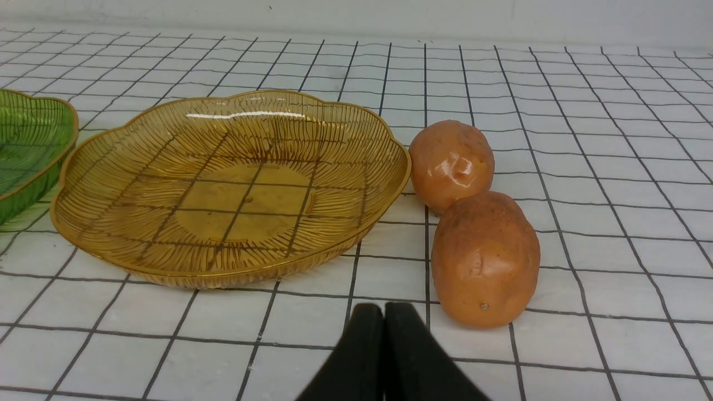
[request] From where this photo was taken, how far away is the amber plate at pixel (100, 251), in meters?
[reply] Approx. 0.332 meters.
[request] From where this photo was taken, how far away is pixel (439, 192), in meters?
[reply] Approx. 0.360 meters.
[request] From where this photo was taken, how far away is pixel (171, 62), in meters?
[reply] Approx. 0.648 meters.
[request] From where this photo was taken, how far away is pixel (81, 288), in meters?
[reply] Approx. 0.326 meters.
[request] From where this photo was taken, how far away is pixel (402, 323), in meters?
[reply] Approx. 0.102 meters.
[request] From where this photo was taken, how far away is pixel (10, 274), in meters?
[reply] Approx. 0.337 meters.
